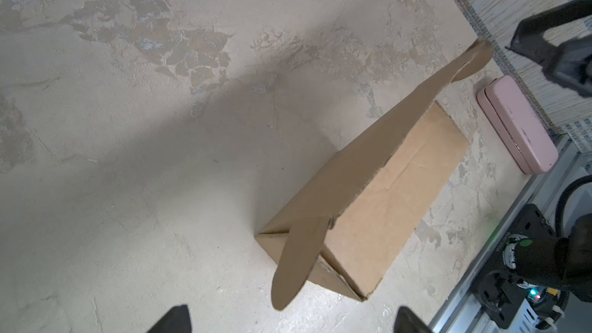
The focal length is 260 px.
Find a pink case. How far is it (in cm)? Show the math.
Location: (500, 99)
Edge pixels: (490, 83), (547, 170)
Apparent size = √((547 − 490)² + (170 − 83)²) = 104 px
Actual size ≈ 16.4 cm
Depth = focal length × actual size / apparent size = 260 × 16.4 / 104 = 41.0 cm
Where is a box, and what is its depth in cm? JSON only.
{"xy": [397, 187], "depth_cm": 16.7}
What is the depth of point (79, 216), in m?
0.24
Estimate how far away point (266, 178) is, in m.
0.30
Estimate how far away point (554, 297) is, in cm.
38.7
